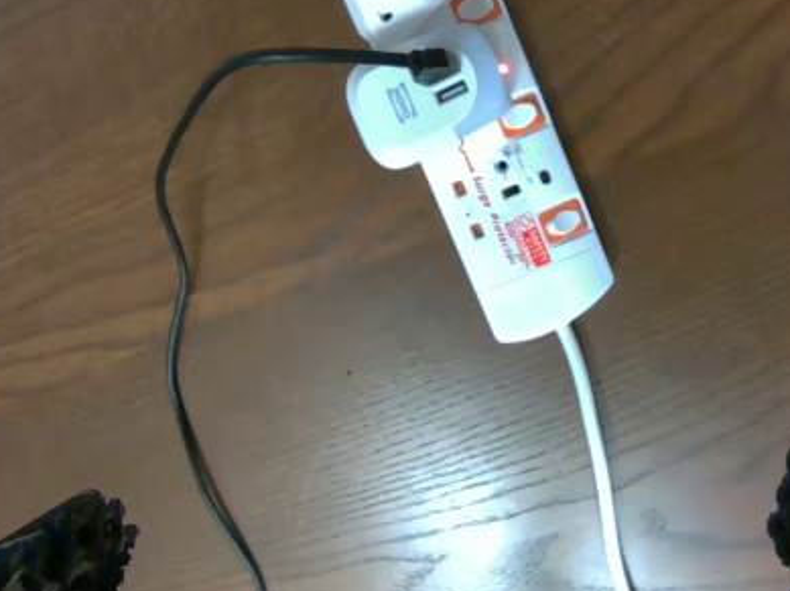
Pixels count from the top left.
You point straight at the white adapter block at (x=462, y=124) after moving 15 mm to the right and 16 mm up.
